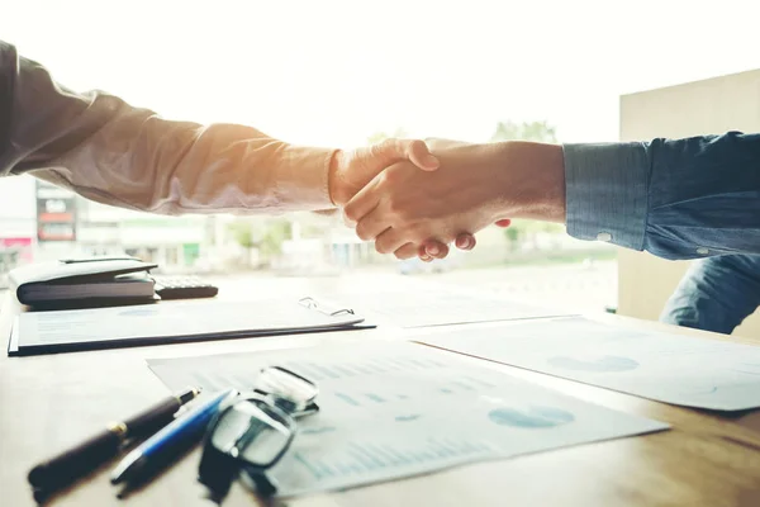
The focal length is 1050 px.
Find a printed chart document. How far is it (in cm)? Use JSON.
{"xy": [403, 411], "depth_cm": 63.0}
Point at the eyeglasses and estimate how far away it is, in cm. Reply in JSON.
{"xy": [255, 431], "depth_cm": 54.1}
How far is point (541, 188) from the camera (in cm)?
94.2
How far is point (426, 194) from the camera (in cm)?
106.6
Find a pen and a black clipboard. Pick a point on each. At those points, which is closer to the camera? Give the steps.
Pen: pixel (104, 445), depth ≈ 54.7 cm
Black clipboard: pixel (183, 320), depth ≈ 97.8 cm
Comparison: 54.7 < 97.8
Answer: pen
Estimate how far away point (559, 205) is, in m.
0.938
